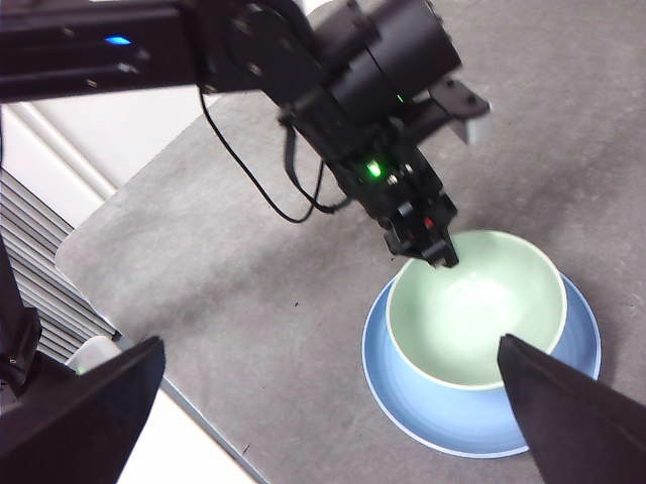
Checking: how far is the point at x=353, y=168 from my camera right now?
A) 13 inches
B) 29 inches
C) 19 inches
D) 44 inches
-> A
Depth of the point at x=171, y=178 from the viewer?
A) 31 inches
B) 19 inches
-> A
Which is closer to where the photo was taken from, the point at x=306, y=357 or the point at x=558, y=55?
A) the point at x=306, y=357
B) the point at x=558, y=55
-> A
